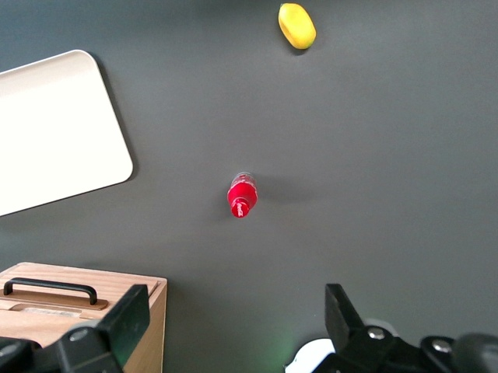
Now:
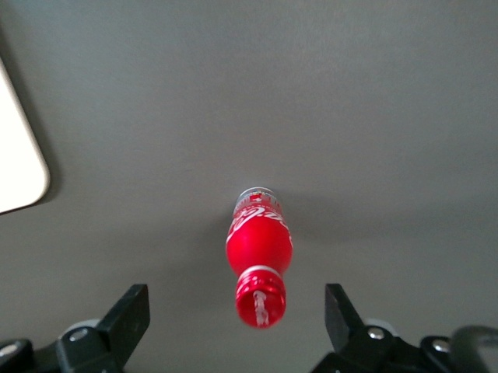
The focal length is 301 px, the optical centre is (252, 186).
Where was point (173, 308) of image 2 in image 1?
[197, 239]
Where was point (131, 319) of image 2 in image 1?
on the gripper
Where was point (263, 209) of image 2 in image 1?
[244, 180]
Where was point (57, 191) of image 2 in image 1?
[136, 174]
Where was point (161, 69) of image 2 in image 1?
[193, 111]
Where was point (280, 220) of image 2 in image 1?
[252, 184]
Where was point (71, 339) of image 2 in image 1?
on the gripper
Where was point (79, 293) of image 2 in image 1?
[146, 231]
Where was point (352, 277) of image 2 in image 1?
[295, 222]
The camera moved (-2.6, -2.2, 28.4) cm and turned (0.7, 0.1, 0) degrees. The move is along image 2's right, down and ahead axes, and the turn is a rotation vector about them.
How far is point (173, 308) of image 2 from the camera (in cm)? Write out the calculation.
Same point in image 1: (197, 239)
Lens distortion: small
Without the rotation = (197, 239) rotated by (-0.7, -0.1, 0) degrees = (196, 243)
Shift in y = 243 − 308 = -65 px
Pixels from centre = 243 − 186 = 57 px
Depth = (focal length × move down − pixels from centre × move ahead) ÷ shift = (301 × (-2.2) − 57 × 28.4) ÷ (-65) = (-662.2 − 1618.8) ÷ (-65) = -2281 ÷ (-65) = 35.1 cm
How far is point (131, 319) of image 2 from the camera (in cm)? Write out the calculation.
Same point in image 1: it moves with the camera, so can't triangulate
Depth by eye ≈ 12.3 cm
